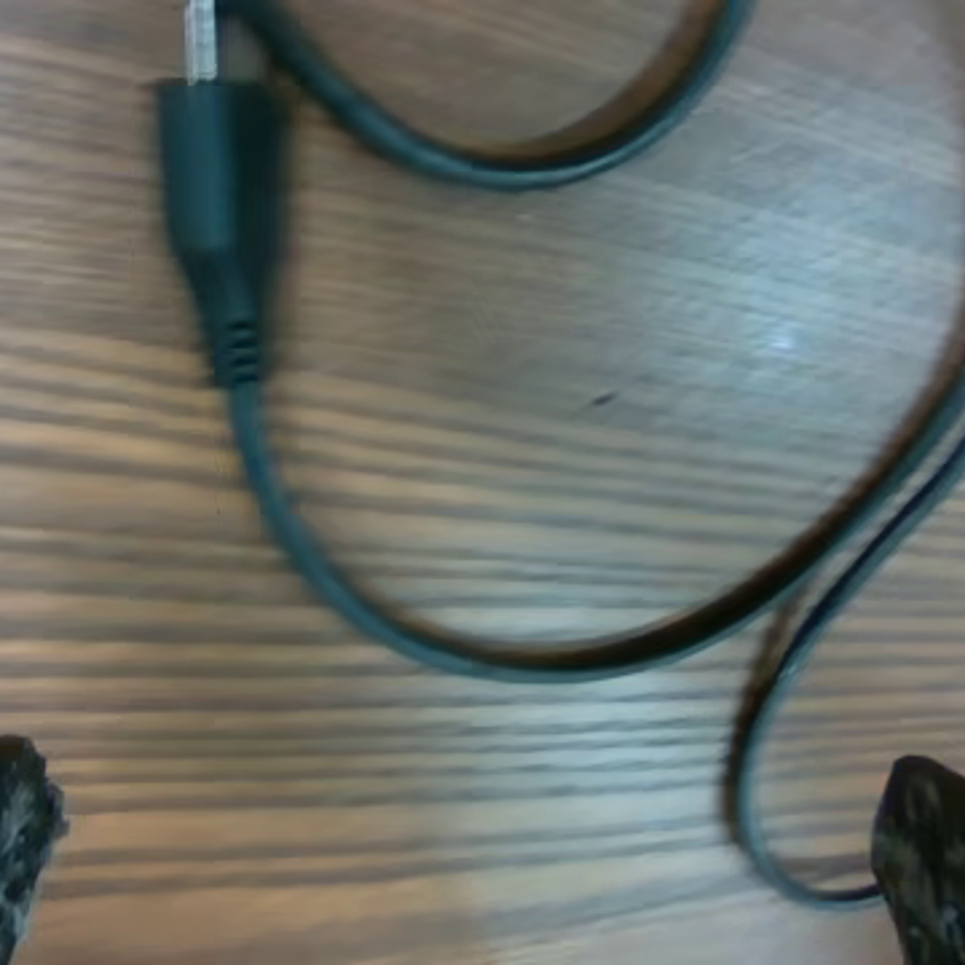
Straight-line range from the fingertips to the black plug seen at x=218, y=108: 88 millimeters.
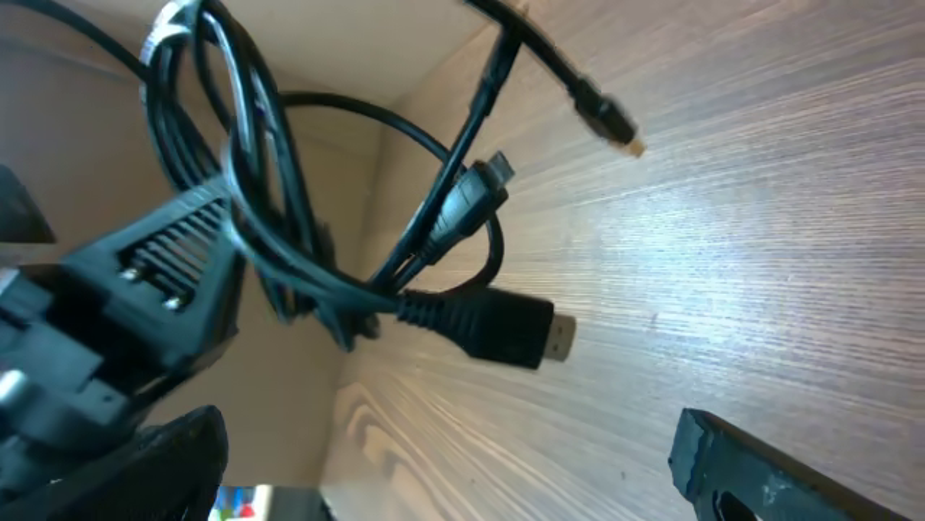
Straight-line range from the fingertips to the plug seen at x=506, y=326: 47 millimeters.
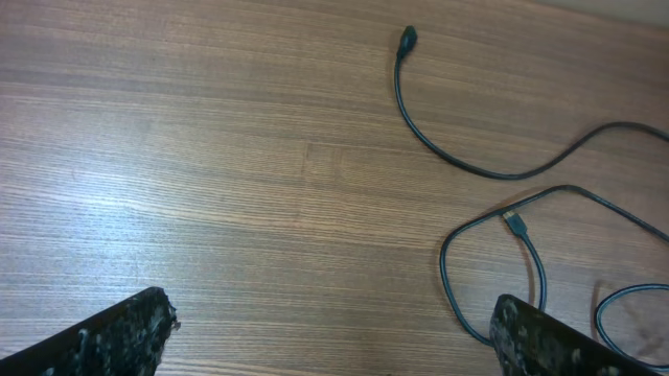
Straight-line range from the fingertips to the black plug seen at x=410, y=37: 408 millimeters.
